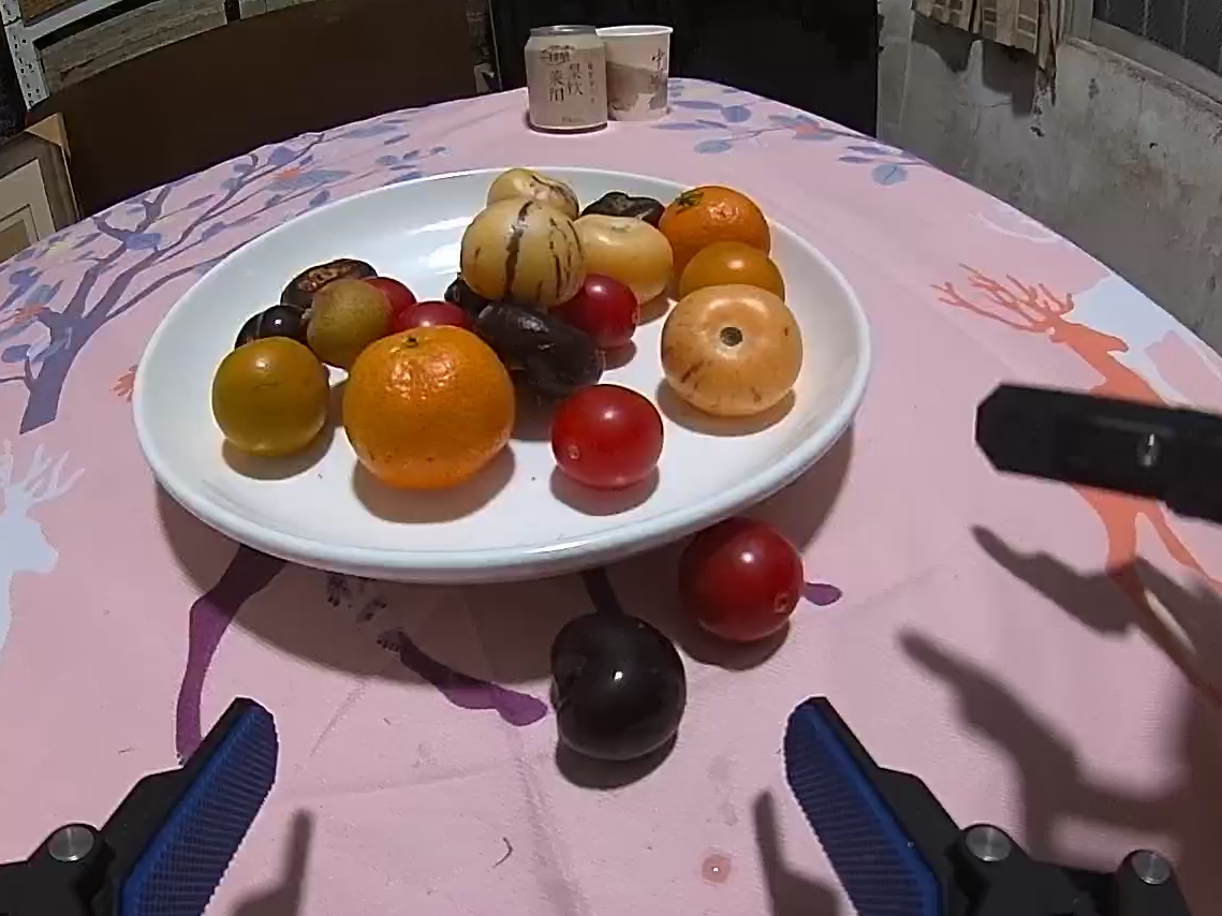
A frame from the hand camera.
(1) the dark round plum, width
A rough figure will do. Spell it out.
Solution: Twenty-seven millimetres
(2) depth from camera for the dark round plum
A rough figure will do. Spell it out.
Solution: One hundred twenty-eight millimetres
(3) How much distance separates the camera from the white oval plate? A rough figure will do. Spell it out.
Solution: One hundred forty-seven millimetres
